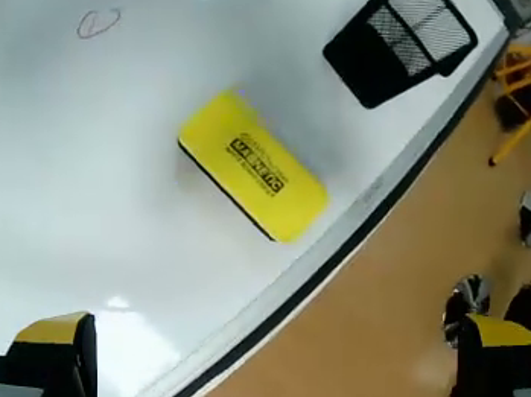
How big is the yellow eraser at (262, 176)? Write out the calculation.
True span ≈ 10.9 cm
Edge pixels: (199, 109), (309, 225)
Apparent span = √((309 - 199)² + (225 - 109)²) = 160 px
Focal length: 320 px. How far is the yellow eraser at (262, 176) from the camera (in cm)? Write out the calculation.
Depth = focal length · true span / apparent span = 320 · 10.9 / 160 = 21.8 cm
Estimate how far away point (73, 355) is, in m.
0.06
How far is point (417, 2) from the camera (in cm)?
21.6
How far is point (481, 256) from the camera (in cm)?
134.8
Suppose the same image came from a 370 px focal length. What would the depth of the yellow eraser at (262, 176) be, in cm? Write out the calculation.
Depth = focal length · true span / apparent span = 370 · 10.9 / 160 = 25.2 cm
